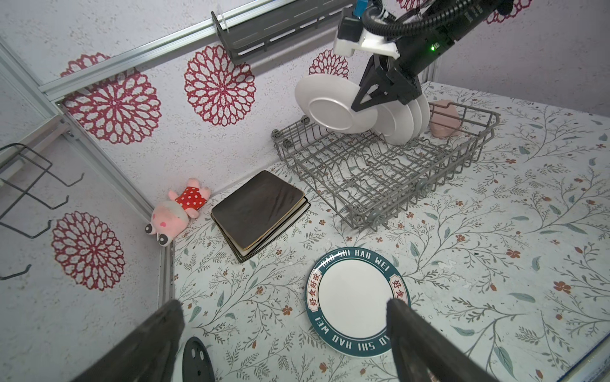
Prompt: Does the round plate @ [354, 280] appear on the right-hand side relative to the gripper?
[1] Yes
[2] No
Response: 1

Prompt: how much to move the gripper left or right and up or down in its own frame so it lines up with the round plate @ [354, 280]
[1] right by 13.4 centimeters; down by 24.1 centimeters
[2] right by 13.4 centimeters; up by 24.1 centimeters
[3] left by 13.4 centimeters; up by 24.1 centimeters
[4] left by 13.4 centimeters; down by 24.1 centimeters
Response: 1

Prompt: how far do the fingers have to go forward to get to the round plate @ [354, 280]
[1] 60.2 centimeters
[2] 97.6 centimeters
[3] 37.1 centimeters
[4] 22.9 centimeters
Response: 4

